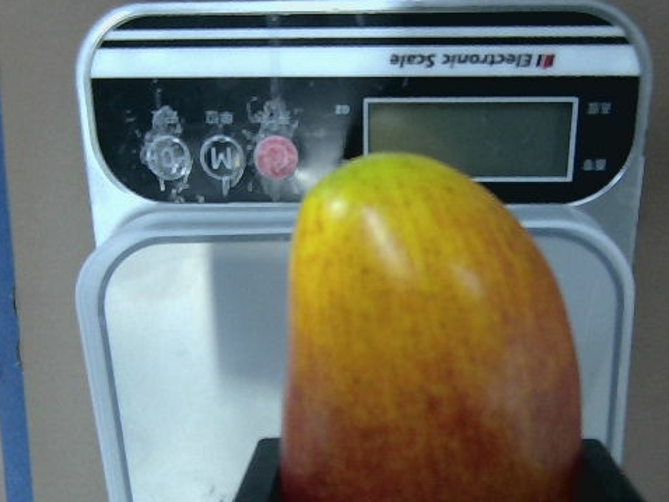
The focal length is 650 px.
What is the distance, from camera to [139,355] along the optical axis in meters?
0.173

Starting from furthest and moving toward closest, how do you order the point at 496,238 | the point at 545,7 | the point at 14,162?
1. the point at 14,162
2. the point at 545,7
3. the point at 496,238

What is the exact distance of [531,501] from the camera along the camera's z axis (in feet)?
0.390

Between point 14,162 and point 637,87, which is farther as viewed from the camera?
point 14,162

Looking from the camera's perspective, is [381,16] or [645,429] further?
[645,429]

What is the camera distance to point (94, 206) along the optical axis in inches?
7.00

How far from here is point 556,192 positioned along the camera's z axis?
0.545ft

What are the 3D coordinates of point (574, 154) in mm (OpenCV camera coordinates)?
(61, -25, 163)

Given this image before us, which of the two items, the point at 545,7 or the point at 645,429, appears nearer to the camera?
the point at 545,7

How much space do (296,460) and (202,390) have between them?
0.056 metres

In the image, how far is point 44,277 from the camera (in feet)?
0.684

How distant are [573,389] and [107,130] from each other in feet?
0.423

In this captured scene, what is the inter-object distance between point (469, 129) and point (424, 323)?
0.068m

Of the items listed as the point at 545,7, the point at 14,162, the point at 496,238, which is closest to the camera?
the point at 496,238

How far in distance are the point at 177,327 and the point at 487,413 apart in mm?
88

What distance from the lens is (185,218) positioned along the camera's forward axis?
0.169m

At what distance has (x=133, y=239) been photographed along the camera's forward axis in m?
0.165

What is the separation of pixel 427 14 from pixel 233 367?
0.102m

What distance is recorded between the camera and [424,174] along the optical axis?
12.7cm

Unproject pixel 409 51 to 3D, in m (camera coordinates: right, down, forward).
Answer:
(0.018, -0.049, 0.159)

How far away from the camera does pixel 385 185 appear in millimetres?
123

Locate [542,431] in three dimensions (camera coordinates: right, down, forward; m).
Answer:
(0.039, 0.034, 0.119)

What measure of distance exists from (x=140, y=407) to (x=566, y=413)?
111mm
